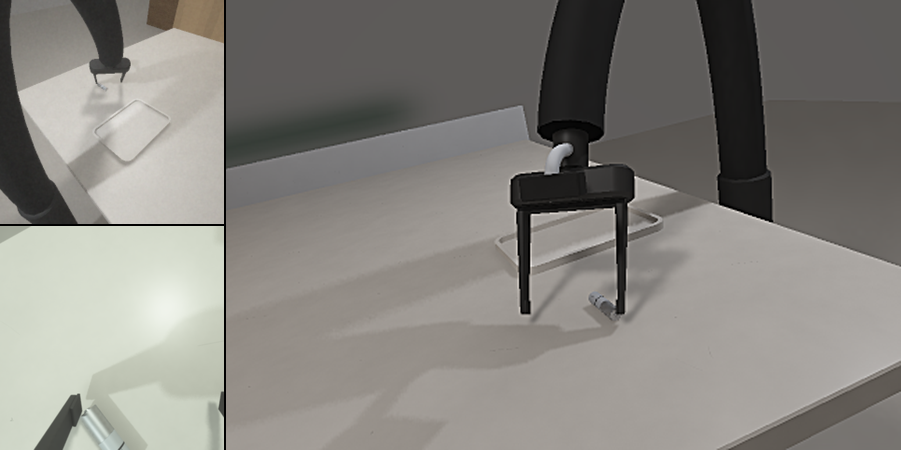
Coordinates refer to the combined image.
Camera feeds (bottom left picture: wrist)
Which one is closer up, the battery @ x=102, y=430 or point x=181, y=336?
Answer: the battery @ x=102, y=430
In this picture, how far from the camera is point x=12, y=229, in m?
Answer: about 1.190 metres
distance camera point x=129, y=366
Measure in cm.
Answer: about 14.0 centimetres
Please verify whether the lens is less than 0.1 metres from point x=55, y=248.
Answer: no
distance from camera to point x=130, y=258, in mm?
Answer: about 166 millimetres
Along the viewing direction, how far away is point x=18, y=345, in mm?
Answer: about 158 millimetres
